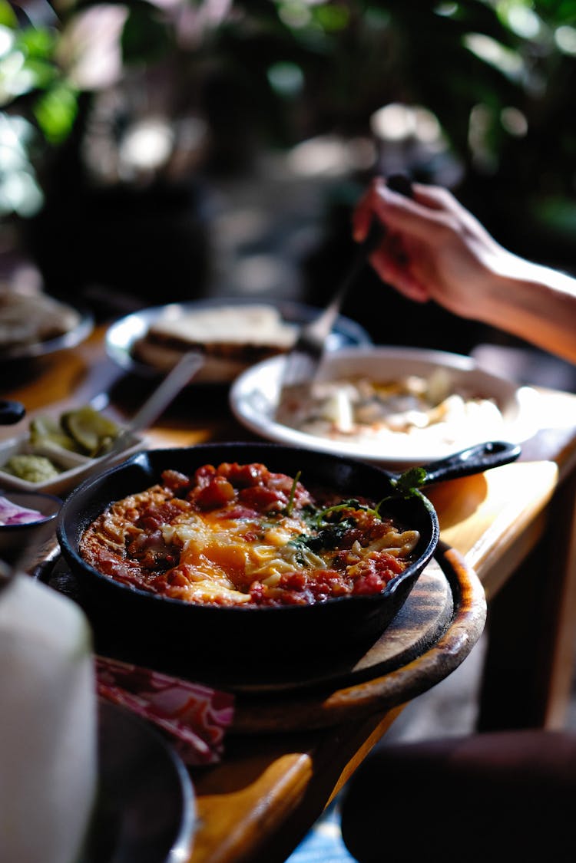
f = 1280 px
[request] depth of the white bowl with food located at (385, 405)
Report lengths in mm. Digits only.
[reply] 958
[request] Tell me the actual length of the metal fork. Report lengths in mm. Digits only.
[reply] 201
[request] Check which is bigger: the white ceramic plate located at (388, 368) or the bread slice located at (216, 339).
[reply] white ceramic plate
[request] how long is the white bowl with food located at (385, 405) actually, not in the image
Report lengths in mm. Digits only.
[reply] 224
[request] How far is the white bowl with food located at (385, 405) to the bread slice located at (216, 339) (mm)? Digits only.
[reply] 159
